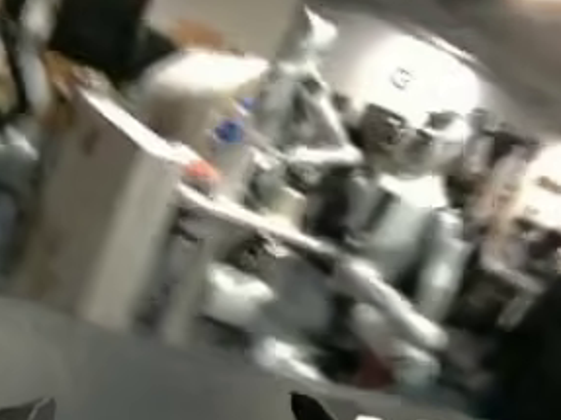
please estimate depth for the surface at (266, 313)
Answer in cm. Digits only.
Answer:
364.7
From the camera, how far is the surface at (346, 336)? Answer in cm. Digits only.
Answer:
252.2
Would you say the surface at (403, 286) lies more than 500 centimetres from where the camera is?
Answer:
No.
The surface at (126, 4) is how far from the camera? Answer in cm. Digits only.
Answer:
208.3
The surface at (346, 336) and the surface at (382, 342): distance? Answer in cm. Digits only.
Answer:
31.3
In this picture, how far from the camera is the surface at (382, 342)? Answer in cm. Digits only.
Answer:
222.4
